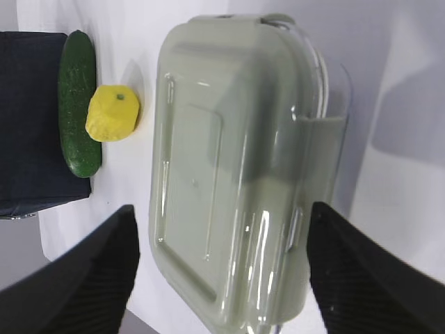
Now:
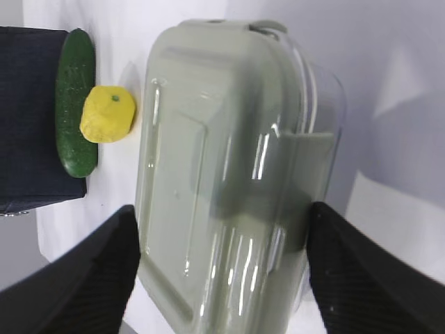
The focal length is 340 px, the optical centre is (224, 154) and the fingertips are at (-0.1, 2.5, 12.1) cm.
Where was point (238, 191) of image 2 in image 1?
[256, 177]
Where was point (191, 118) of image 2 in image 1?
[206, 110]
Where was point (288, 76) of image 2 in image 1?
[301, 65]
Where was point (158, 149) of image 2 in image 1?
[172, 140]
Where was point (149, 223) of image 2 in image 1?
[167, 213]
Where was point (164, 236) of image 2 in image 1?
[183, 224]
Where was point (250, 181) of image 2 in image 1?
[269, 166]
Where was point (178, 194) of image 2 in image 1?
[196, 182]
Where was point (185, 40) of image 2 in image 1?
[196, 35]
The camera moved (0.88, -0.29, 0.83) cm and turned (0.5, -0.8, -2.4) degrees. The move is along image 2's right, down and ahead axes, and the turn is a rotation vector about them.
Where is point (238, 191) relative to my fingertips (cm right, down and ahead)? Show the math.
Same point in image 1: (256, 177)
Lens distortion: small
With the camera's turn undone = (256, 177) rotated by (-0.5, 0.8, 2.4) degrees = (260, 181)
Parallax in x = 260 − 238 = 22 px
Pixels from centre = 260 − 224 = 36 px
Depth = (focal length × move right − pixels from centre × move ahead) / parallax = (340 × 0.88 − 36 × 0.83) / 22 = (299.2 − 29.88) / 22 = 269.32 / 22 = 12.2 cm
Right of the camera = (x − centre x) × depth / focal length = (238 − 224) × 12.2 / 340 = 0.5 cm
Down from the camera = (y − centre y) × depth / focal length = (191 − 154) × 12.2 / 340 = 1.3 cm
From the fingertips = (right, down, depth) − fingertips = (0.5, 1.3, 12.2) − (-0.1, 2.5, 12.1) = (0.6, -1.2, 0.1) cm
Would the fingertips close on that exact spot? maybe
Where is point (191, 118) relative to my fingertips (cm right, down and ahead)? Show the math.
Same point in image 1: (206, 110)
Lens distortion: small
With the camera's turn undone = (206, 110) rotated by (-0.5, 0.8, 2.4) degrees = (213, 112)
Parallax in x = 213 − 191 = 22 px
Pixels from centre = 213 − 224 = -11 px
Depth = (focal length × move right − pixels from centre × move ahead) / parallax = (340 × 0.88 − (-11) × 0.83) / 22 = (299.2 − (-9.13)) / 22 = 308.33 / 22 = 14.0 cm
Right of the camera = (x − centre x) × depth / focal length = (191 − 224) × 14.0 / 340 = -1.4 cm
Down from the camera = (y − centre y) × depth / focal length = (118 − 154) × 14.0 / 340 = -1.5 cm
From the fingertips = (right, down, depth) − fingertips = (-1.4, -1.5, 14.0) − (-0.1, 2.5, 12.1) = (-1.3, -4.0, 1.9) cm
Would the fingertips close on that exact spot? no
